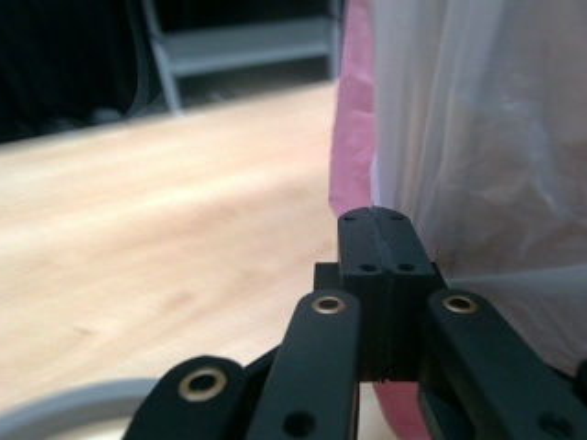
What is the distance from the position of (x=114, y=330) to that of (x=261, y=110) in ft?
0.847

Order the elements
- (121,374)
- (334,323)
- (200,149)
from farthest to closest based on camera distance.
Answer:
(200,149) > (121,374) > (334,323)

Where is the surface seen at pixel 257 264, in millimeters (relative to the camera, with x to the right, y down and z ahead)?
(-20, 26, 233)

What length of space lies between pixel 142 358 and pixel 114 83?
181.0 cm

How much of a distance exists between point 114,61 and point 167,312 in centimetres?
176.1

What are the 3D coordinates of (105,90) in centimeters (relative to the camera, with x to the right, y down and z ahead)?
(-79.0, -54.8, 176.3)

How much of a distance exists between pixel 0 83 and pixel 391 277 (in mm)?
1983

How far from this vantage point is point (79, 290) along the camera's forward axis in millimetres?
228

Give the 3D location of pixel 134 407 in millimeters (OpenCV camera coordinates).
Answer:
(-65, 78, 170)

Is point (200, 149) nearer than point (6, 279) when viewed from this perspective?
No

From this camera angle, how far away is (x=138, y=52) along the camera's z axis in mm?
1665

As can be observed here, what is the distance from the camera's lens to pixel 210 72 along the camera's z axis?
6.019 feet

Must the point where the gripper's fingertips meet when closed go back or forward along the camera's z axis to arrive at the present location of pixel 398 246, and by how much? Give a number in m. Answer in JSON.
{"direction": "back", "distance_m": 0.020}

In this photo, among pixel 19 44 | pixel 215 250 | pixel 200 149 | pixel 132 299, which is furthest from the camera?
pixel 19 44

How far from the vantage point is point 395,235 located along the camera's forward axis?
0.100 m

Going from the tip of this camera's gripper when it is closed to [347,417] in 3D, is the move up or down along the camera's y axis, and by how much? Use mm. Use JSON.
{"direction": "down", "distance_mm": 17}

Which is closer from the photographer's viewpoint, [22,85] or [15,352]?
[15,352]

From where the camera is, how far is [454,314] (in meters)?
0.068

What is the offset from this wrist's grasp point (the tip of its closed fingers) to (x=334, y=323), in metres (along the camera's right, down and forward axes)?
(-0.013, 0.010, -0.045)

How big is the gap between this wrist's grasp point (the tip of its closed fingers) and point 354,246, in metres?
0.020

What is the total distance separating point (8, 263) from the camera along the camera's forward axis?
249mm

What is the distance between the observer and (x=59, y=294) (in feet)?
0.746

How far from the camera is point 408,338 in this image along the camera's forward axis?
0.082 meters

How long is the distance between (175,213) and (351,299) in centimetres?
22.2

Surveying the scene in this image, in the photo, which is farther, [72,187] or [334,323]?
[72,187]

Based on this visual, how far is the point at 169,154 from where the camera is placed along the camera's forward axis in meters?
0.338

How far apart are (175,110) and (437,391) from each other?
1.716 metres
